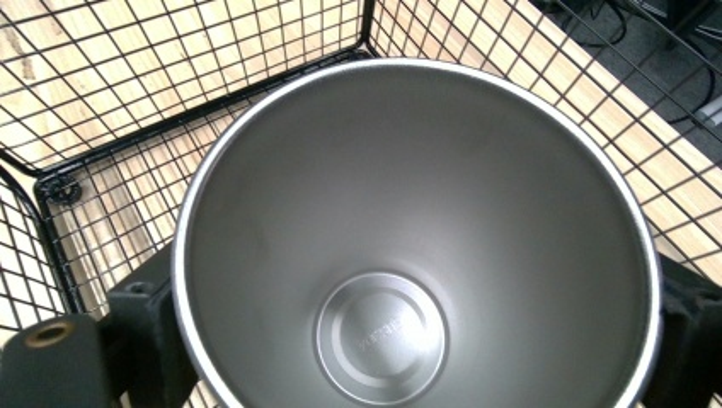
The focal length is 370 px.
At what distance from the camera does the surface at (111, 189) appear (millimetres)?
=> Looks like 188 mm.
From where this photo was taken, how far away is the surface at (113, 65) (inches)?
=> 8.9 in from the camera.
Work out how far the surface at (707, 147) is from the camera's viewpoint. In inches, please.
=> Somewhere near 39.4 in.
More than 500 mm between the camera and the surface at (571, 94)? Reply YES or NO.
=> NO
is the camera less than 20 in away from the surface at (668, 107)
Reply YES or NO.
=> NO
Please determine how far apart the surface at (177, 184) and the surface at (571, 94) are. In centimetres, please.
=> Straight line: 25.7 cm.
